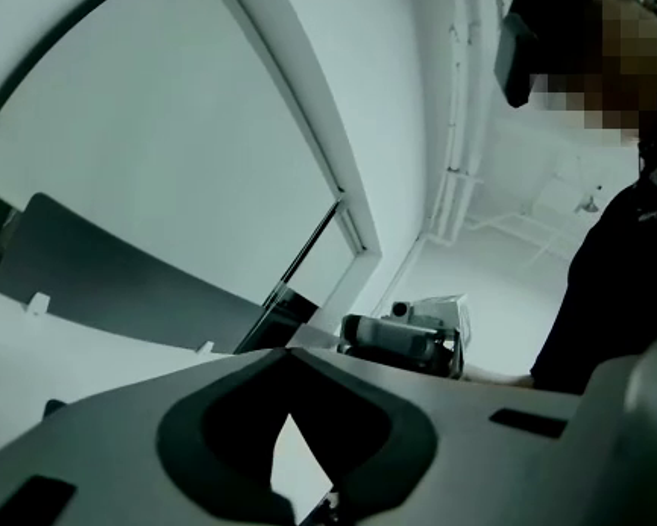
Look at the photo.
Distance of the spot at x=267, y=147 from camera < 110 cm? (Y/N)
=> Y
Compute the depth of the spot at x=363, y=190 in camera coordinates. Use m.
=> 1.198 m
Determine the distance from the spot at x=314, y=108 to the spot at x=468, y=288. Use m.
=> 3.033 m
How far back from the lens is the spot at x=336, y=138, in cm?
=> 91.0 cm
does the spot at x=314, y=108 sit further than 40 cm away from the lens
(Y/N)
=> Y
